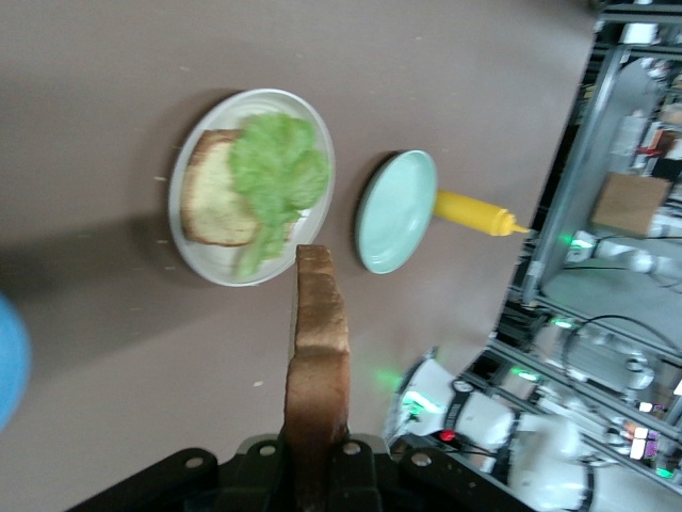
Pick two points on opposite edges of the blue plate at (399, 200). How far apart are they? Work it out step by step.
Real size ≈ 19.8 cm
Opposite edges: (369, 269), (421, 152)
Size in pixels = sqrt((421 - 369)^2 + (269 - 152)^2) = 128 px
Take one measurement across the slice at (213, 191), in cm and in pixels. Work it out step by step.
Real size ≈ 10.7 cm
Opposite edges: (201, 135), (225, 246)
Size in pixels = sqrt((225 - 201)^2 + (246 - 135)^2) = 114 px
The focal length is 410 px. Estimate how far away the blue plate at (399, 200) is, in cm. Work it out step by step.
Distance = focal length * real size / size in pixels = 410 * 19.8 / 128 = 63.4 cm
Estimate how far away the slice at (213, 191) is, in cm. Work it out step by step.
Distance = focal length * real size / size in pixels = 410 * 10.7 / 114 = 38.5 cm
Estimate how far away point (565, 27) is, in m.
1.005
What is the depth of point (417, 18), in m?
0.541
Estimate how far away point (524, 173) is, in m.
1.206
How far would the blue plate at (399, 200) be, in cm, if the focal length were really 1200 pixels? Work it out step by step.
Distance = focal length * real size / size in pixels = 1200 * 19.8 / 128 = 185.6 cm
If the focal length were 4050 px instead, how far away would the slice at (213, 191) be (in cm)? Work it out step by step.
Distance = focal length * real size / size in pixels = 4050 * 10.7 / 114 = 380.1 cm
